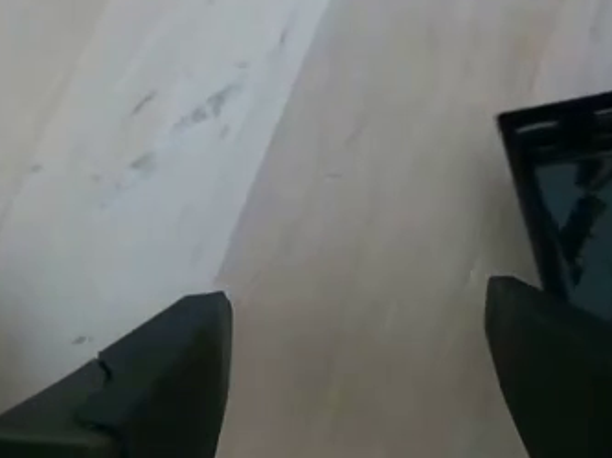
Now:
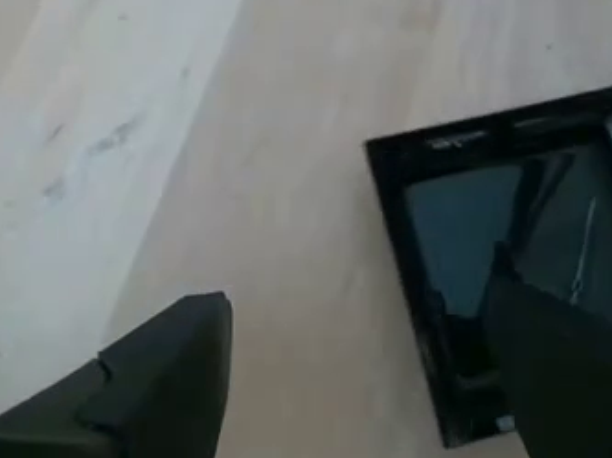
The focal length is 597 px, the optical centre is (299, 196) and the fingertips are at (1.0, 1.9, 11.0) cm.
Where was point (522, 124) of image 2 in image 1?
out of view
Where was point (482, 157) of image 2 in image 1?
out of view
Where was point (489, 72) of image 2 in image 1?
out of view
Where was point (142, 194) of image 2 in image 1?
[237, 170]
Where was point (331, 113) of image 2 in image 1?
[447, 83]
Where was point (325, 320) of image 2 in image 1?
[437, 314]
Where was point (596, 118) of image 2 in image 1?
out of view
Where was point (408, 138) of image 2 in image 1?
[542, 112]
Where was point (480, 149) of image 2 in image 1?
out of view
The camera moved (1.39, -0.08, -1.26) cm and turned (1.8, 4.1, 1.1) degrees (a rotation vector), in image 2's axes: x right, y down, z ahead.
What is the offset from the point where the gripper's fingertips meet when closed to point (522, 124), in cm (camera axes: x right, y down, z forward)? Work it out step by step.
Match in image 1: out of view, so can't triangulate
Depth ≈ 12.4 cm
Right of the camera = (x − centre x) × depth / focal length = (522 − 299) × 12.4 / 597 = 4.6 cm
Down from the camera = (y − centre y) × depth / focal length = (124 − 196) × 12.4 / 597 = -1.5 cm
From the fingertips = (right, down, depth) − fingertips = (4.6, -1.5, 12.4) − (1.0, 1.9, 11.0) = (3.6, -3.4, 1.4) cm
Between the fingers? no
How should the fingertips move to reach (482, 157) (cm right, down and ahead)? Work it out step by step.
Match in image 1: out of view, so can't triangulate
Depth ≈ 12.4 cm
Right of the camera = (x − centre x) × depth / focal length = (482 − 299) × 12.4 / 597 = 3.8 cm
Down from the camera = (y − centre y) × depth / focal length = (157 − 196) × 12.4 / 597 = -0.8 cm
From the fingertips = (right, down, depth) − fingertips = (3.8, -0.8, 12.4) − (1.0, 1.9, 11.0) = (2.8, -2.7, 1.4) cm
Between the fingers? no
